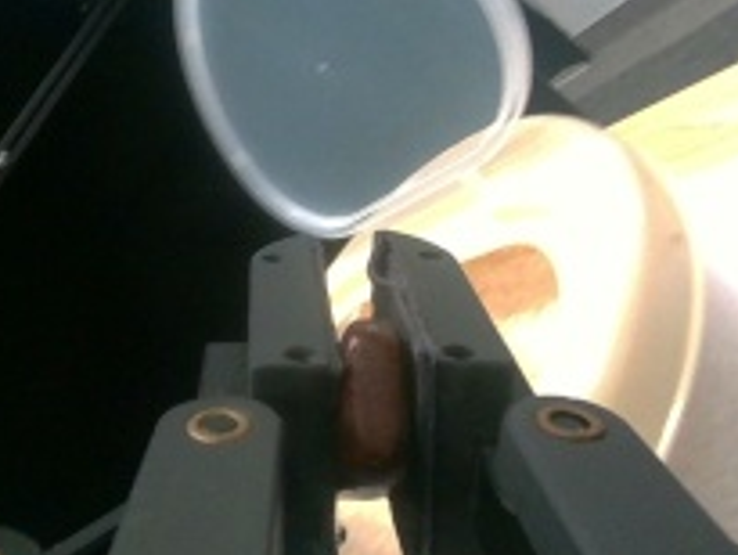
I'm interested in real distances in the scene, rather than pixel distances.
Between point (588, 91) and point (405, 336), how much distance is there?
6.790 feet

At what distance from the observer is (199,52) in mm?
318

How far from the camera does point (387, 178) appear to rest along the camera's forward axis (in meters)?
0.305

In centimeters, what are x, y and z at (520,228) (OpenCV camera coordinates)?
(4.5, -1.5, 24.6)

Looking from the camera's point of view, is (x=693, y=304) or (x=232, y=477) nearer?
(x=232, y=477)

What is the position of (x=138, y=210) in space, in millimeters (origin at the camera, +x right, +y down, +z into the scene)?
(-412, -118, 1354)

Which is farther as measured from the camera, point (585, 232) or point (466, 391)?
point (585, 232)

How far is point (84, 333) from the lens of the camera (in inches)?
49.23

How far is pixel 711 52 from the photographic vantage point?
172.2cm

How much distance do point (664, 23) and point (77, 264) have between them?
4.830ft

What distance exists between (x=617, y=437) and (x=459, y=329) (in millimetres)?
22

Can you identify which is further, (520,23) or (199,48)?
(199,48)

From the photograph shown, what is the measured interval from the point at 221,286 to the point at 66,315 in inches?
11.51

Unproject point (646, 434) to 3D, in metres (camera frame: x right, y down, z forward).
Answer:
(0.059, 0.034, 0.179)

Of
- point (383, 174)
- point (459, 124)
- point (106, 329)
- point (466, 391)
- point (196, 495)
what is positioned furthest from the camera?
point (106, 329)

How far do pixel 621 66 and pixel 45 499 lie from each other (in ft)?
5.305

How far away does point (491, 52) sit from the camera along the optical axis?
0.753 feet

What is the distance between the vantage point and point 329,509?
0.274ft

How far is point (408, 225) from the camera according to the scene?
30.1cm

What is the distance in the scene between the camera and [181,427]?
0.070 meters

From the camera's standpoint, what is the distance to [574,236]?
216 mm

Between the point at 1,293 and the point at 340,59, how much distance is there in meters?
1.071

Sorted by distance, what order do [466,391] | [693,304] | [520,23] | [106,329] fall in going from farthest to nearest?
[106,329], [520,23], [693,304], [466,391]
